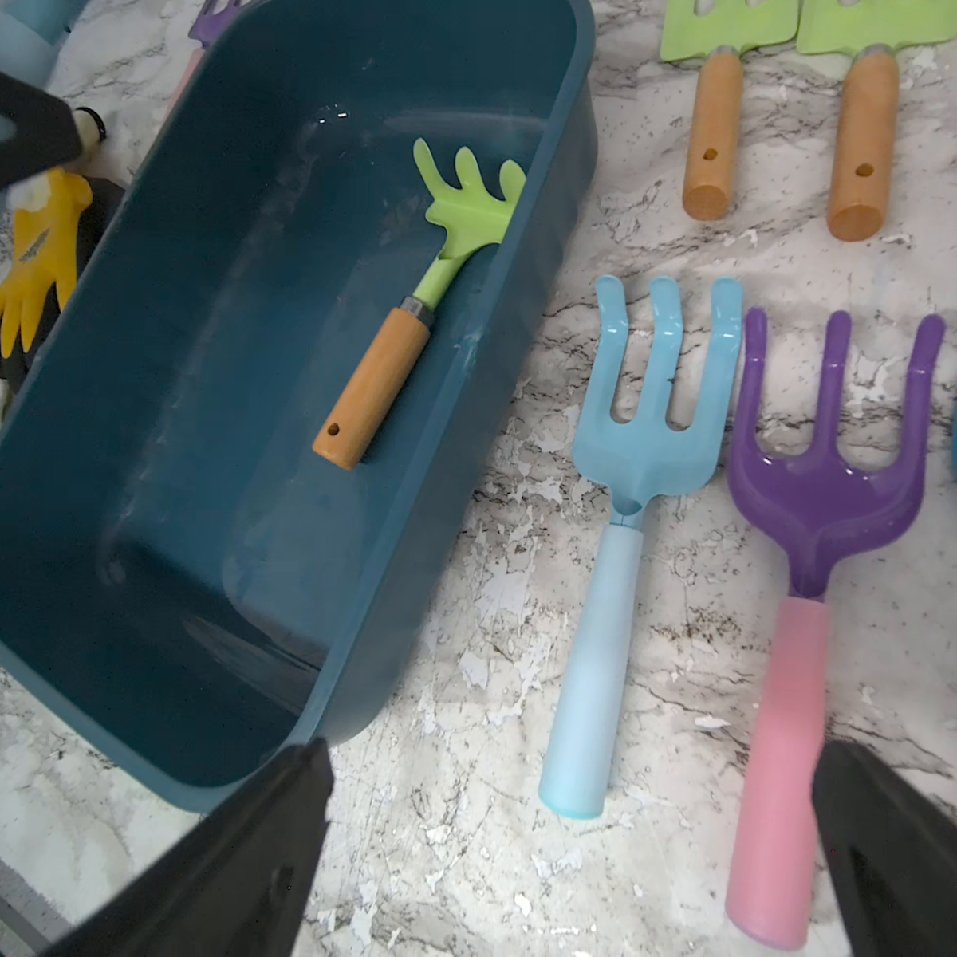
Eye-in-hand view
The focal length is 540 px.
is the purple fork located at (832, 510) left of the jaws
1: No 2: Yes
1: No

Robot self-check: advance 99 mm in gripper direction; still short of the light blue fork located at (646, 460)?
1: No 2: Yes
2: Yes

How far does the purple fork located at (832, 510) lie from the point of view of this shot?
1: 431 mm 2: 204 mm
2: 204 mm

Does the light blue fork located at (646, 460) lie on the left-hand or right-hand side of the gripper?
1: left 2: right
2: right

